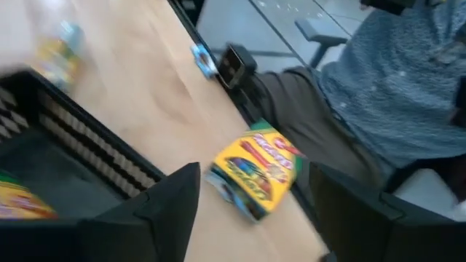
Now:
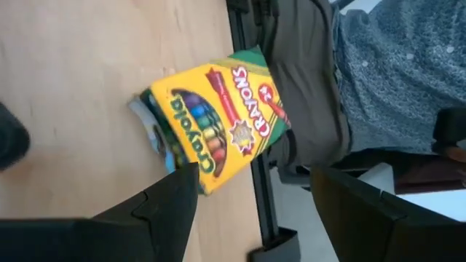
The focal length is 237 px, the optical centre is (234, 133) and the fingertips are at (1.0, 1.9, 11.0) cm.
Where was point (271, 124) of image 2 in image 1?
[292, 160]
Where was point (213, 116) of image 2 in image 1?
[253, 166]
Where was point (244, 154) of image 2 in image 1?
[282, 182]
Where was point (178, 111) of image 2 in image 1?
[233, 169]
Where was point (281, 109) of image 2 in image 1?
[294, 148]
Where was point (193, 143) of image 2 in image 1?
[248, 184]
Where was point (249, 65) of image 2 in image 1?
[261, 130]
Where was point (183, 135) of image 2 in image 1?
[240, 181]
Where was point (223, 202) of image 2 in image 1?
[282, 217]
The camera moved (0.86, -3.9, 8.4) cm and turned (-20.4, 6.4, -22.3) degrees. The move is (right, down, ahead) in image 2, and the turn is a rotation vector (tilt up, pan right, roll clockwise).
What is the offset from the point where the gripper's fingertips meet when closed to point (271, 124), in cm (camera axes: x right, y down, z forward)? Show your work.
In image 1: (292, 160)
Lens distortion: small
Corrected for the turn = (292, 160) rotated by (20.4, -6.4, 22.3) degrees = (267, 92)
Shift in y = 92 − 124 = -32 px
Pixels from centre = 92 − 133 = -41 px
Depth = (focal length × move down − pixels from centre × move ahead) / shift = (237 × (-3.9) − (-41) × 8.4) / (-32) = (-924.3 − (-344.4)) / (-32) = -579.9 / (-32) = 18.1 cm
Right of the camera = (x − centre x) × depth / focal length = (271 − 234) × 18.1 / 237 = 2.8 cm
Down from the camera = (y − centre y) × depth / focal length = (124 − 133) × 18.1 / 237 = -0.7 cm
From the fingertips = (right, down, depth) − fingertips = (2.8, -0.7, 18.1) − (1.0, 1.9, 11.0) = (1.8, -2.6, 7.1) cm
Between the fingers? no
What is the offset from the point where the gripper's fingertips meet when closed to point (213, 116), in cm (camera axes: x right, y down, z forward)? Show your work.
In image 1: (253, 166)
Lens distortion: small
Corrected for the turn = (253, 166) rotated by (20.4, -6.4, 22.3) degrees = (229, 82)
Shift in y = 82 − 116 = -34 px
Pixels from centre = 82 − 133 = -51 px
Depth = (focal length × move down − pixels from centre × move ahead) / shift = (237 × (-3.9) − (-51) × 8.4) / (-34) = (-924.3 − (-428.4)) / (-34) = -495.9 / (-34) = 14.6 cm
Right of the camera = (x − centre x) × depth / focal length = (213 − 234) × 14.6 / 237 = -1.3 cm
Down from the camera = (y − centre y) × depth / focal length = (116 − 133) × 14.6 / 237 = -1.0 cm
From the fingertips = (right, down, depth) − fingertips = (-1.3, -1.0, 14.6) − (1.0, 1.9, 11.0) = (-2.3, -2.9, 3.6) cm
Between the fingers? no
